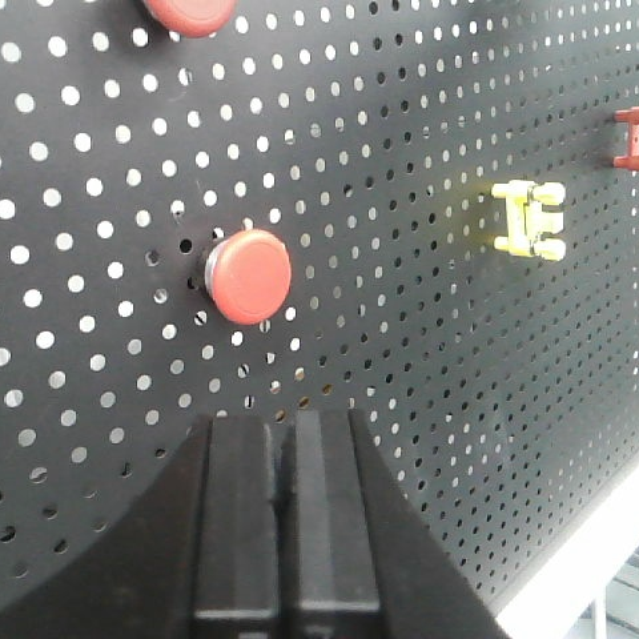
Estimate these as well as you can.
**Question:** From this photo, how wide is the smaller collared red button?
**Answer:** Roughly 3.6 cm

